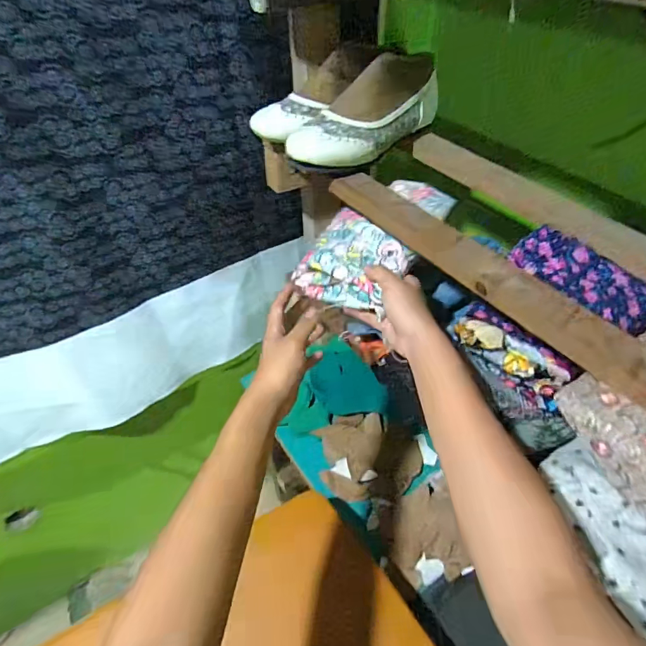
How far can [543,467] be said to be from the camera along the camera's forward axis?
0.40 metres

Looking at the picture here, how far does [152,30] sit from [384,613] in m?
0.77

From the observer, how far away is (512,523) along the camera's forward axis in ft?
0.98

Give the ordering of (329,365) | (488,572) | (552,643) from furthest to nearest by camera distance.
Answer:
1. (329,365)
2. (488,572)
3. (552,643)

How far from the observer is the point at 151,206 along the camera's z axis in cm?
62.2

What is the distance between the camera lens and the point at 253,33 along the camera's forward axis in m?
0.55

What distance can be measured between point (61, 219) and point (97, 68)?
18.9cm

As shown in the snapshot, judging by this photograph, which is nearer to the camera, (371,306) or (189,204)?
(371,306)

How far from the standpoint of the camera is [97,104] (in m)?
0.51

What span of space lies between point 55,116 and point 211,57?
0.673 ft

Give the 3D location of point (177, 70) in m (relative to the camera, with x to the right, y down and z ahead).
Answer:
(-0.186, -0.322, 0.541)

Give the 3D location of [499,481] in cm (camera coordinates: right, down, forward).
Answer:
(13.1, 11.8, 31.6)

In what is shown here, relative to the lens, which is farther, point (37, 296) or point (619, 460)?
point (37, 296)

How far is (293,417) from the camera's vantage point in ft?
2.68

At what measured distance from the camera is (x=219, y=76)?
1.874 ft

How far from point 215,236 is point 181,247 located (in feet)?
0.20

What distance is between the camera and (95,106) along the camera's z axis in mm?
508

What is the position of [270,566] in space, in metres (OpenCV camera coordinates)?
(-0.071, 0.331, 0.575)

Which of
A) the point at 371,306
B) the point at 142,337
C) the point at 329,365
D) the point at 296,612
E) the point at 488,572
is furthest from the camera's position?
the point at 329,365

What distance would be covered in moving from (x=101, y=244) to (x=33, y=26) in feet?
0.85

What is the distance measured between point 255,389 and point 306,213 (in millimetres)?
435

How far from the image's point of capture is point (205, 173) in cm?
64.4
